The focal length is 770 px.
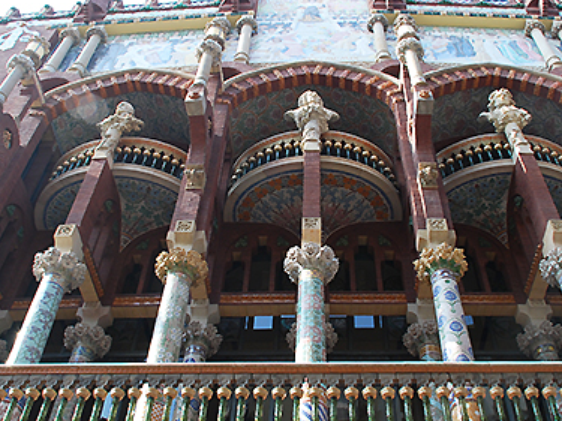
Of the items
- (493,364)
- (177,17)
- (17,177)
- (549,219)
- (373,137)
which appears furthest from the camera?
(177,17)

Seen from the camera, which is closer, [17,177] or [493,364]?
[493,364]

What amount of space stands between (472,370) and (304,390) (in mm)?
1767

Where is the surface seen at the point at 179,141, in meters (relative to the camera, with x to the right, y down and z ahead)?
(-2.28, -1.55, 17.32)

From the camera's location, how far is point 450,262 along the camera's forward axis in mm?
11160

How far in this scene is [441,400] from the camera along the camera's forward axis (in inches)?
314

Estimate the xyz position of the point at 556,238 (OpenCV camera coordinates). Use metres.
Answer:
(4.16, 0.43, 11.44)

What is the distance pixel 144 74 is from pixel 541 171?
8.48 metres

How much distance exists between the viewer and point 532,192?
12546 mm

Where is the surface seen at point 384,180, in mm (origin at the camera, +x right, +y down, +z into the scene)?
(1964, -569, 14510)

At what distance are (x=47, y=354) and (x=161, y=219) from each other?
3.37m

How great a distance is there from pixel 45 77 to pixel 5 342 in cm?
688

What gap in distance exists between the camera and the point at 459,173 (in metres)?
14.4

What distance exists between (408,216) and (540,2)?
9108 mm

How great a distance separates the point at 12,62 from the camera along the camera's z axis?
15473 mm

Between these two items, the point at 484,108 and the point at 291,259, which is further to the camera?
the point at 484,108

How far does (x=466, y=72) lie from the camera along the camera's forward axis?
1618cm

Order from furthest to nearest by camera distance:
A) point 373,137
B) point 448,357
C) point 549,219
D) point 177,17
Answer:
point 177,17, point 373,137, point 549,219, point 448,357

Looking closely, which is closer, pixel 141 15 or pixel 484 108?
pixel 484 108

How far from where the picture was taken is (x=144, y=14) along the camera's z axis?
2042 centimetres

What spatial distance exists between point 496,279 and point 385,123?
4.09 m

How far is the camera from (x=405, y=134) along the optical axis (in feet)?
47.3

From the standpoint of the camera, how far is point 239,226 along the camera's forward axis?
15077mm
